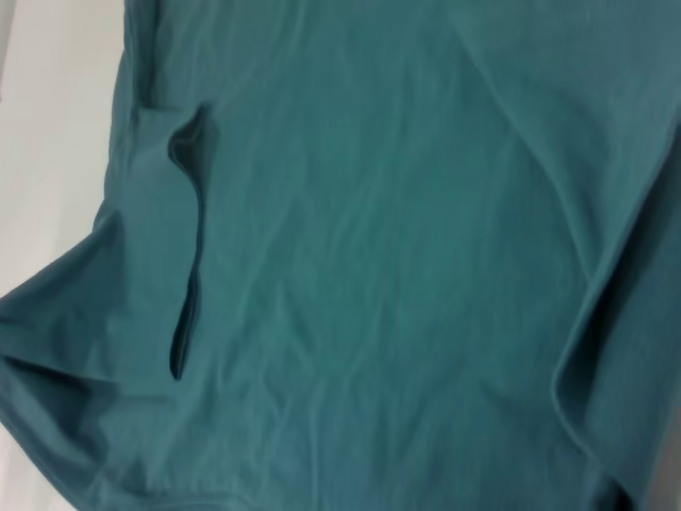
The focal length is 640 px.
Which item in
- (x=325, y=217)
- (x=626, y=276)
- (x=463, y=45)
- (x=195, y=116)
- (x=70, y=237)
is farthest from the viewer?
(x=70, y=237)

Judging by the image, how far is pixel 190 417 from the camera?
13.79 inches

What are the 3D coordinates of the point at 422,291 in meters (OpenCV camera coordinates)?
(0.030, 0.013, 0.255)

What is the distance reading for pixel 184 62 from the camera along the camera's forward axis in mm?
443

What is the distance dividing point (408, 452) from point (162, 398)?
18.7cm

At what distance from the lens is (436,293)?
9.83 inches

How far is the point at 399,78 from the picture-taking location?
28.8 cm

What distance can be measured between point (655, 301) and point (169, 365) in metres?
0.27

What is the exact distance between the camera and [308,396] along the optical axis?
288 millimetres

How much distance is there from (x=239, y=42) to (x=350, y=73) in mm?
116

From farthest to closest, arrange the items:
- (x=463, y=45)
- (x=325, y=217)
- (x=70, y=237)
(x=70, y=237) → (x=325, y=217) → (x=463, y=45)

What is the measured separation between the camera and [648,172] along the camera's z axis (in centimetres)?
19.7

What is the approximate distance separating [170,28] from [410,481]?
37.0 centimetres

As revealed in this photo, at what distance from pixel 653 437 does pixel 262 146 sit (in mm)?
244

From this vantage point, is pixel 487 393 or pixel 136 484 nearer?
pixel 487 393

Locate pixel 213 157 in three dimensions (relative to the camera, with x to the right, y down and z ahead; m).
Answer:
(-0.080, -0.061, 0.390)

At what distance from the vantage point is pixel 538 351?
0.704ft

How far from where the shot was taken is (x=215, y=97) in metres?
0.40

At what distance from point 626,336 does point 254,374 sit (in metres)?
0.18

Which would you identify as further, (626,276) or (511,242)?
(511,242)

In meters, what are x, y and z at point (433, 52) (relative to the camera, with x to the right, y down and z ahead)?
(0.037, -0.088, 0.276)

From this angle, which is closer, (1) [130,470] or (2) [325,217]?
(2) [325,217]

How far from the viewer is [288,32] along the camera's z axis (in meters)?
0.36
